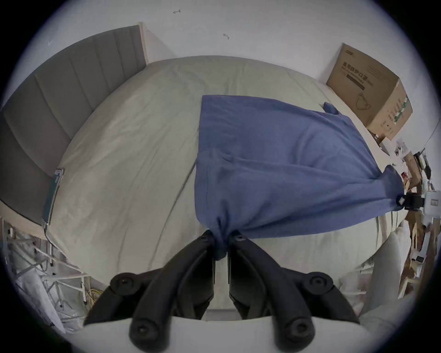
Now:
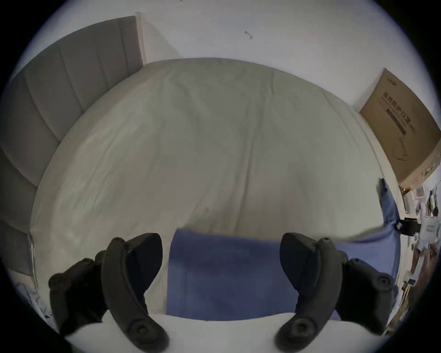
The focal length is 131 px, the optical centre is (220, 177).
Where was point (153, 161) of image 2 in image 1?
[189, 92]
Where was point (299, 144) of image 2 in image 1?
[257, 87]
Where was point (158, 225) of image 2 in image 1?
[197, 105]
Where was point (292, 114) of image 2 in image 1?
[254, 78]
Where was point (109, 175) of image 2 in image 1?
[165, 99]
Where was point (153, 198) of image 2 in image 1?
[193, 99]
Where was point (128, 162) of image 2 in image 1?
[175, 94]
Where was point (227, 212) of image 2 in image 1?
[225, 100]
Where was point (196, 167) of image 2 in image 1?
[209, 92]
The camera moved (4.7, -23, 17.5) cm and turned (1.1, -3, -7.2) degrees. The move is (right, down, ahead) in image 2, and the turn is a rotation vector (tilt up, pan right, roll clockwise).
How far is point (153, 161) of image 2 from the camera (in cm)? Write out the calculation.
Same point in image 1: (189, 92)
Lens distortion: too large to triangulate
Estimated depth ~ 15.9 cm
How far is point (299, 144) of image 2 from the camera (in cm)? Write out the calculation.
Same point in image 1: (257, 87)
Lens distortion: too large to triangulate
Estimated depth ~ 19.8 cm
